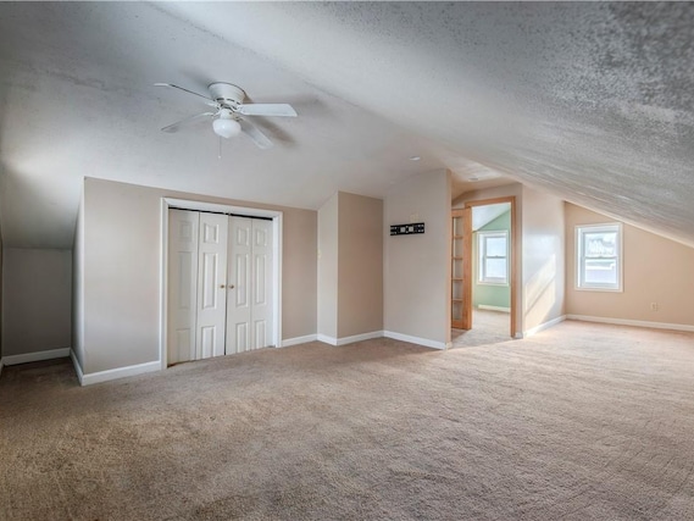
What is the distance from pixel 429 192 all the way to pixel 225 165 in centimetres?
294

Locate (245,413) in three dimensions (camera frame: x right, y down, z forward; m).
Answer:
(-0.87, 1.32, 2.87)

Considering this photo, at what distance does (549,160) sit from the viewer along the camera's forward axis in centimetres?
200

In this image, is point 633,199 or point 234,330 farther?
point 234,330

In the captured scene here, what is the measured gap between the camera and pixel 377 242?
18.5 feet

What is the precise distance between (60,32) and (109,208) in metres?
2.03

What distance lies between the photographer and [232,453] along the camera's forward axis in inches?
89.1

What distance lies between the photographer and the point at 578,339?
521 centimetres

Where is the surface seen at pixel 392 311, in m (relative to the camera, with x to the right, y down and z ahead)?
(0.78, 0.87, 5.55)

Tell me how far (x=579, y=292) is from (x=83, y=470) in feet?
27.3

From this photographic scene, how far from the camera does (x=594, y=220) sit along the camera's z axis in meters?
6.71

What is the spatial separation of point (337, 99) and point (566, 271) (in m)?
6.73

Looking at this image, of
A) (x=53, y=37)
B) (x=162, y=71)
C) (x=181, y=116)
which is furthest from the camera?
(x=181, y=116)

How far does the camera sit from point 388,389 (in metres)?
3.30

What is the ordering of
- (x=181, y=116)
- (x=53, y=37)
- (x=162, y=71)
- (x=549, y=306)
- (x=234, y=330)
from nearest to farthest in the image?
(x=53, y=37) < (x=162, y=71) < (x=181, y=116) < (x=234, y=330) < (x=549, y=306)

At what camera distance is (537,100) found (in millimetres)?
1122

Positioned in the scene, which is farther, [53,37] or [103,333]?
[103,333]

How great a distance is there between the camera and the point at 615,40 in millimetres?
628

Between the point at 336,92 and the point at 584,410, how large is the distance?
339cm

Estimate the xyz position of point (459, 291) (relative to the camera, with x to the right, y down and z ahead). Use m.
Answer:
(2.27, 0.61, 6.48)

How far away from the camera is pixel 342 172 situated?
4.61 m

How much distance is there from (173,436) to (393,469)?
1.65m

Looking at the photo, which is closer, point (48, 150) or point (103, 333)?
point (48, 150)
